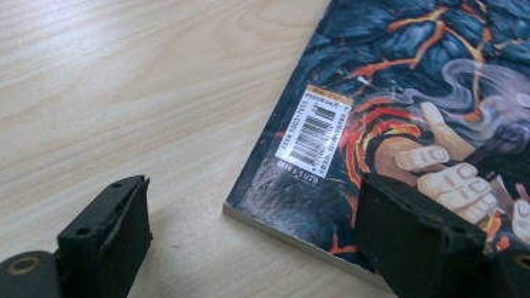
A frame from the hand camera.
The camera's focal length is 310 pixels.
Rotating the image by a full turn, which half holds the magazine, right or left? right
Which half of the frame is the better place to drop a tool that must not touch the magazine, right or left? left
